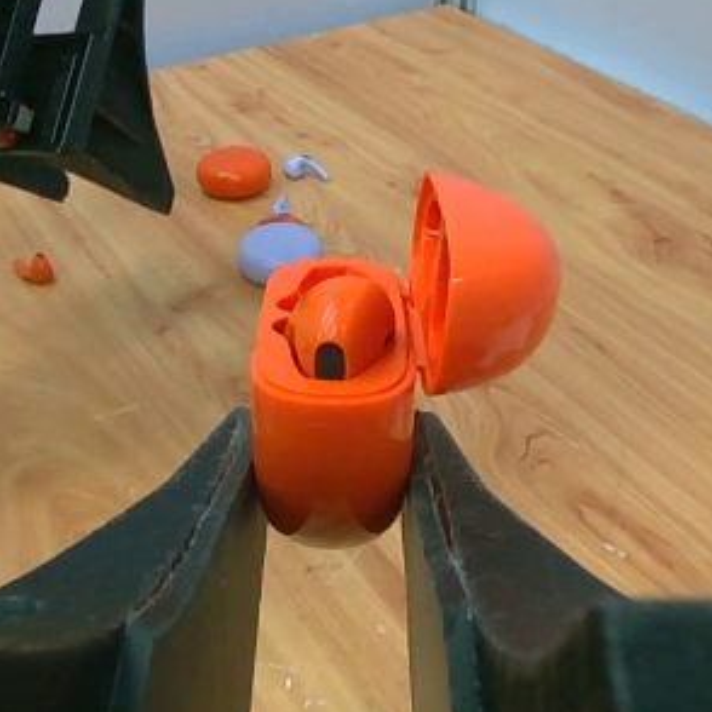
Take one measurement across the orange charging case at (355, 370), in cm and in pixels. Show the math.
True size ≈ 4.7 cm
Opposite edges: (260, 487), (500, 195)
Apparent size = √((500 − 260)² + (487 − 195)²) = 378 px
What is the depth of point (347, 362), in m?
0.110
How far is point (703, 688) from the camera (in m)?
0.032
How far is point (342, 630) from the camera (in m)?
0.354
